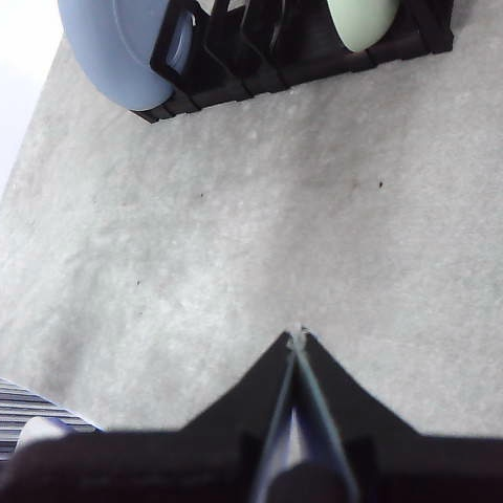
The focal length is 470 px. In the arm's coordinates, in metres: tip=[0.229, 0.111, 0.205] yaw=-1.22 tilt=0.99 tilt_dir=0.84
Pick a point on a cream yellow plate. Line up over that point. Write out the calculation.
Cream yellow plate: pixel (362, 21)
Spot straight below the gripper: (493, 419)
Error right in the picture ≈ -0.019 m
Error up in the picture ≈ 0.250 m
Picture right, in the arm's axes = (cos(yaw), sin(yaw)) = (cos(-1.22), sin(-1.22)) = (0.344, -0.939)
Picture up, in the arm's axes = (-sin(yaw), cos(yaw)) = (0.939, 0.344)
Move = error right * picture right + error up * picture up = -0.019 * (0.344, -0.939) + 0.250 * (0.939, 0.344) = (0.228, 0.104) m
Goal = tip + move = (0.229, 0.111) + (0.228, 0.104) = (0.457, 0.215) m
Length of the move = sqrt(0.228^2 + 0.104^2) = 0.251 m
Lined up to begin with (within 0.02 m)? 0.251 >= 0.02, so no
